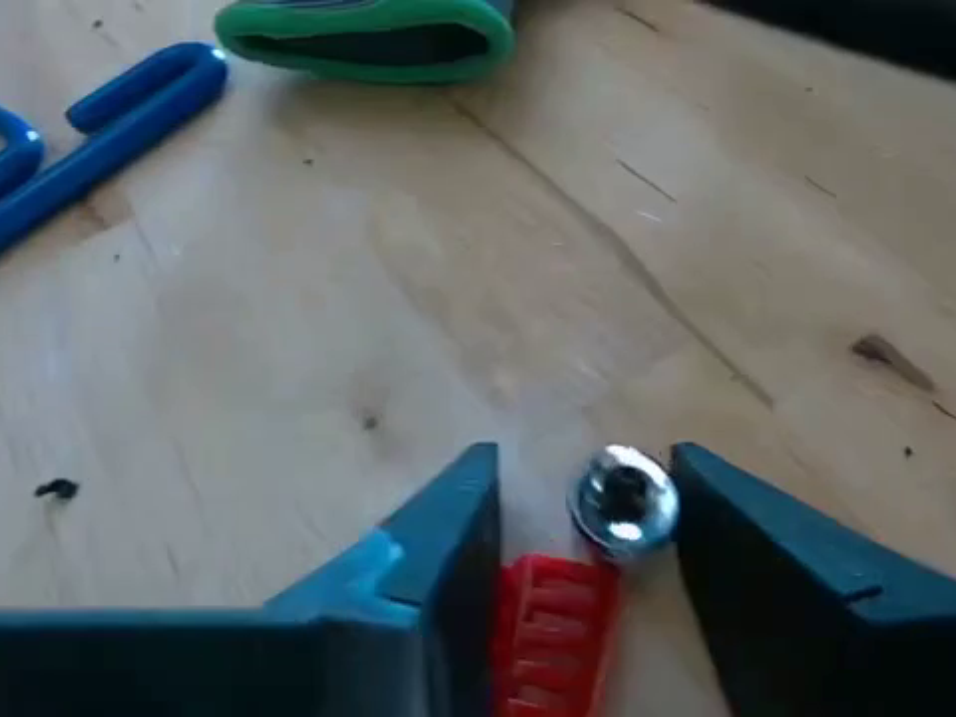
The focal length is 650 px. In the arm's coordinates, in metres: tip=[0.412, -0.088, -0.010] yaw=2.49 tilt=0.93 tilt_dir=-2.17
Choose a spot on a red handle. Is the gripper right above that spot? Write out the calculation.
Red handle: at (554, 610)
Spot straight below the gripper: (592, 469)
Error right in the picture ≈ -0.007 m
Error up in the picture ≈ -0.023 m
Picture right, in the arm's axes = (cos(yaw), sin(yaw)) = (cos(2.49), sin(2.49)) = (-0.795, 0.606)
Picture up, in the arm's axes = (-sin(yaw), cos(yaw)) = (-0.606, -0.795)
Move = error right × picture right + error up × picture up = -0.007 × (-0.795, 0.606) + (-0.023) × (-0.606, -0.795) = (0.020, 0.014) m
Goal = tip + move = (0.412, -0.088) + (0.020, 0.014) = (0.432, -0.074) m
Distance to move = √(0.020² + 0.014²) = 0.024 m
Lined up (within 0.02 m)? 0.024 ≥ 0.02, so no
